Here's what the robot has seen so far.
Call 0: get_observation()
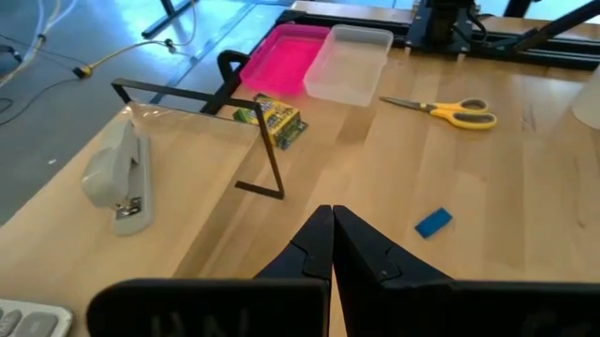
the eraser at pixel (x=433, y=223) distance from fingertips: 34 cm
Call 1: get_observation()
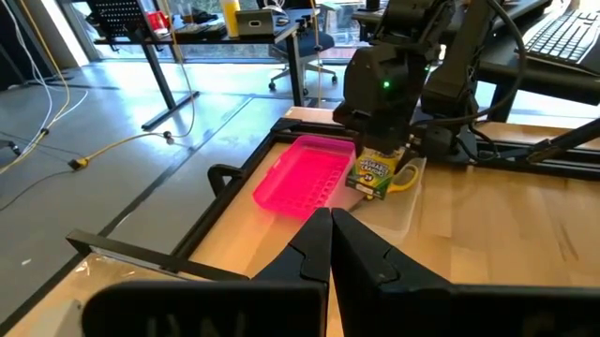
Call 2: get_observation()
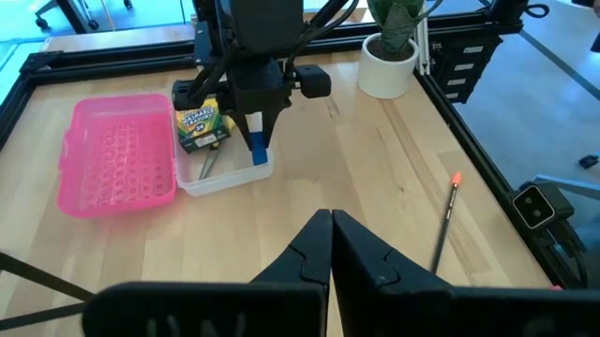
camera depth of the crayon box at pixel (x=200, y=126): 45 cm
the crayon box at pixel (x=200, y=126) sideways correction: Left 16 cm
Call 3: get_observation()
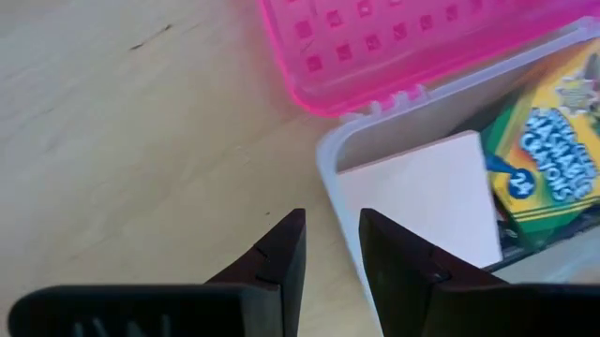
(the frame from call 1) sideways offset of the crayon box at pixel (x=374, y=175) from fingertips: Right 11 cm
